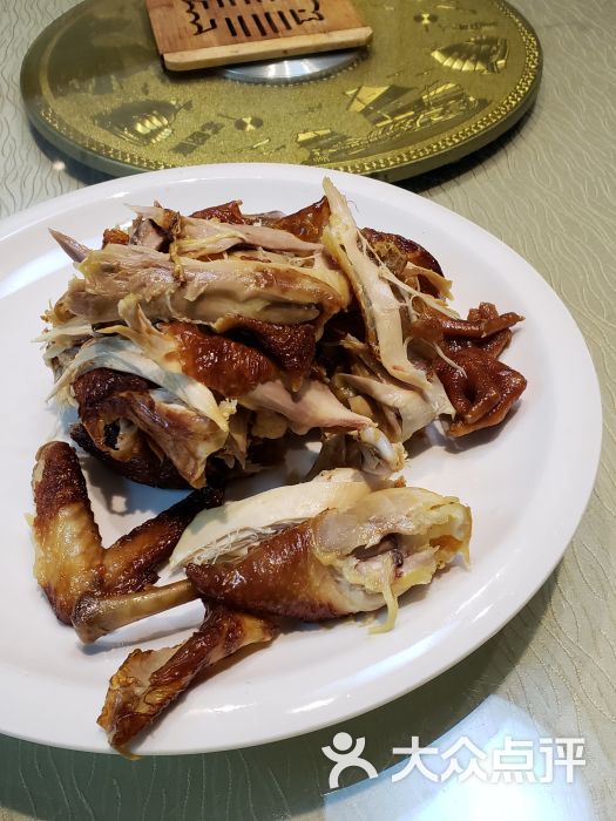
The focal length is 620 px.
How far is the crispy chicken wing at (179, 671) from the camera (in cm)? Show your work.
Opposite edges: (108, 742), (258, 617)
True span ~ 6.6 cm
Span in the image = sqrt((258 - 108)**2 + (742 - 617)**2) = 195 px
Distance = focal length * true span / span in the image = 620 * 6.6 / 195 = 21.0 cm
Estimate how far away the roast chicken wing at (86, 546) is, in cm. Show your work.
Opposite edges: (33, 499), (220, 499)
True span ~ 7.6 cm
Span in the image = 220 - 33 = 187 px
Distance = focal length * true span / span in the image = 620 * 7.6 / 187 = 25.2 cm
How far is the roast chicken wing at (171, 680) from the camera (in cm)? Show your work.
Opposite edges: (112, 748), (267, 620)
True span ~ 6.8 cm
Span in the image = sqrt((267 - 112)**2 + (748 - 620)**2) = 201 px
Distance = focal length * true span / span in the image = 620 * 6.8 / 201 = 21.0 cm
